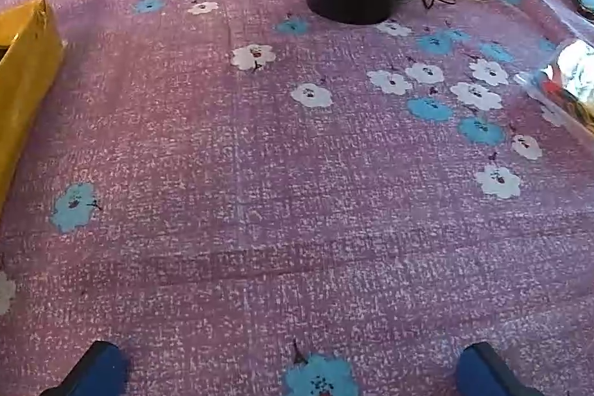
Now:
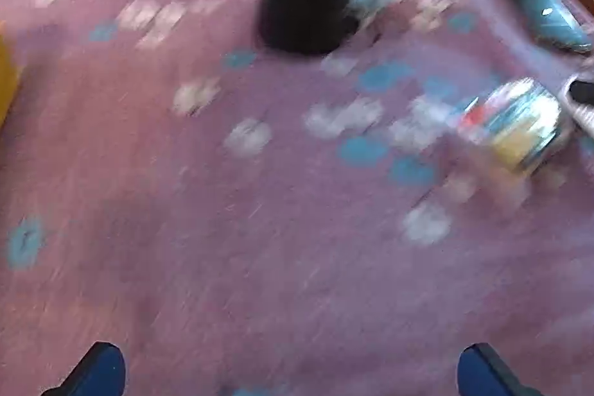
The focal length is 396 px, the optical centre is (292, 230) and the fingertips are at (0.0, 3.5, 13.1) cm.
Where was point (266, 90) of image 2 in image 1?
[322, 56]
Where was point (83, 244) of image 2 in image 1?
[138, 207]
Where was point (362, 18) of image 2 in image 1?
out of view
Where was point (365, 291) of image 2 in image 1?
[444, 249]
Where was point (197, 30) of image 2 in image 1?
[246, 1]
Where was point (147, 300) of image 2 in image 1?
[211, 261]
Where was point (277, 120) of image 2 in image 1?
[336, 84]
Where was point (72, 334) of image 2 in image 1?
[125, 301]
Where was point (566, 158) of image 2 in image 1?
out of view
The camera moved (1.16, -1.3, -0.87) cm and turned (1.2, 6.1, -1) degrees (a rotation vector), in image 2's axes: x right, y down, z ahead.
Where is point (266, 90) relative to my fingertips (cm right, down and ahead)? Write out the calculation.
In image 1: (322, 56)
Lens distortion: too large to triangulate
Depth: about 20.6 cm
Right of the camera: about -1.4 cm
Down from the camera: about -7.7 cm
From the fingertips = (right, down, depth) - fingertips = (-1.4, -7.7, 20.6) - (0.0, 3.5, 13.1) = (-1.4, -11.2, 7.5) cm
Is that point where the fingertips would close? no
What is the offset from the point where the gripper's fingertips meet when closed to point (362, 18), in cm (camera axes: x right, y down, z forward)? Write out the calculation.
In image 1: out of view, so can't triangulate
Depth: about 23.8 cm
Right of the camera: about 4.7 cm
Down from the camera: about -14.4 cm
From the fingertips = (right, down, depth) - fingertips = (4.7, -14.4, 23.8) - (0.0, 3.5, 13.1) = (4.7, -17.9, 10.7) cm
Is that point where the fingertips would close? no
